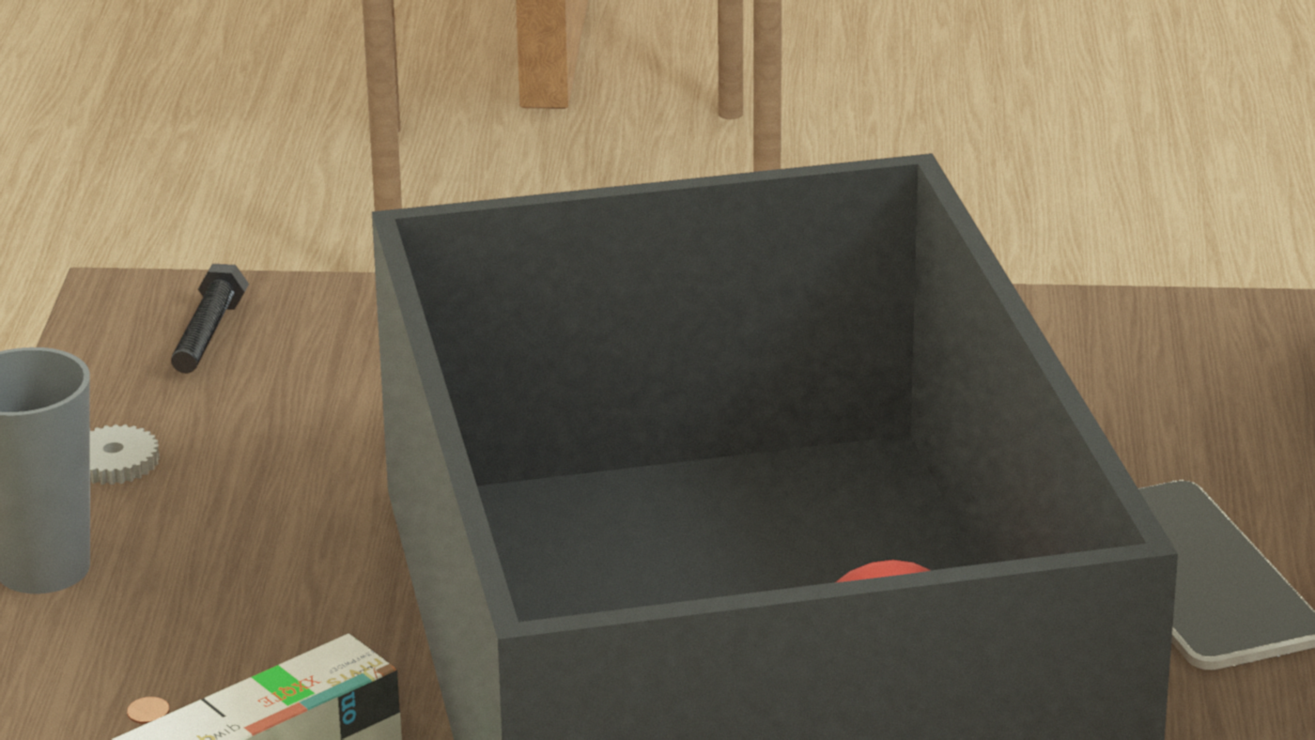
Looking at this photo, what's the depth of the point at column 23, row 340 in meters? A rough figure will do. Looks like 3.5 meters.
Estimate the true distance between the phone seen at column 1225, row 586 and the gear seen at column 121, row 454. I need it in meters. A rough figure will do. Around 0.6 meters, point to point.
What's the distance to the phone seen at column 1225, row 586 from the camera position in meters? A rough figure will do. Approximately 1.8 meters.
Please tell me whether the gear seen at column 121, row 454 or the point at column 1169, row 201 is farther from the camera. I think the point at column 1169, row 201.
